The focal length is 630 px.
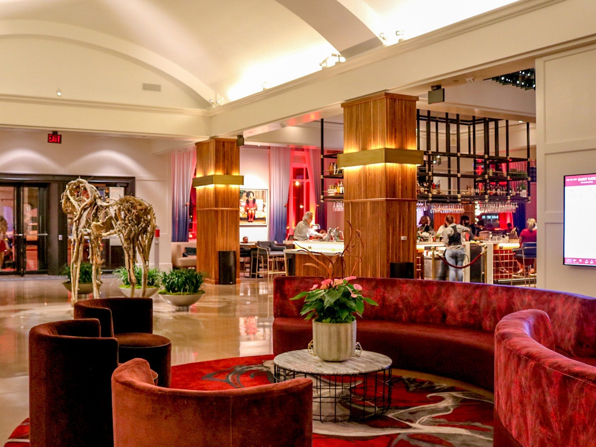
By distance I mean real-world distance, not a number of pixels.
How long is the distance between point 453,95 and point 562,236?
165 inches

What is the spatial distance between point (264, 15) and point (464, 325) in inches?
276

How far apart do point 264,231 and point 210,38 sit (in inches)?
325

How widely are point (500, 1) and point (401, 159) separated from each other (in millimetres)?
2423

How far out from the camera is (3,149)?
1514 centimetres

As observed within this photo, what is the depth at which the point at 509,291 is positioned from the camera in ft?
17.7

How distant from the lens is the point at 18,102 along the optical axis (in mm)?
12384

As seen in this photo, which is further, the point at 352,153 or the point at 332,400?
the point at 352,153

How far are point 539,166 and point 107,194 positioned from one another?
40.2 feet

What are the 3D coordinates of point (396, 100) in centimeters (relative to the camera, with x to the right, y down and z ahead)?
(141, -176, 898)

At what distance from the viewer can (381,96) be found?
889 centimetres

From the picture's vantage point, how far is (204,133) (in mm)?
14071

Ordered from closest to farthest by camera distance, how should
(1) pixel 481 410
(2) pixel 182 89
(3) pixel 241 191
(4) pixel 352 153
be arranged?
1. (1) pixel 481 410
2. (4) pixel 352 153
3. (2) pixel 182 89
4. (3) pixel 241 191

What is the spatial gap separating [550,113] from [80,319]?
17.0 ft

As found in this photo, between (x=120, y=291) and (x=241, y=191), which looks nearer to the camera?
(x=120, y=291)

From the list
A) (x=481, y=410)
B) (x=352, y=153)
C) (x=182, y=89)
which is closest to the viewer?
(x=481, y=410)

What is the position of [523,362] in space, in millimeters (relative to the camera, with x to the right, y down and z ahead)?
(967, 595, 2677)

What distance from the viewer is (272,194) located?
19156mm

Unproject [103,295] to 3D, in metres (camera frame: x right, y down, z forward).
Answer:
(-3.63, 1.35, 11.70)

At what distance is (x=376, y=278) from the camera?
20.9ft

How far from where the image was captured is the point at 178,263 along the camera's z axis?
16.6 meters

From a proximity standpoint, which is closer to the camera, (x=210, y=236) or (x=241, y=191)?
(x=210, y=236)

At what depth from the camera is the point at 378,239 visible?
8.90 meters
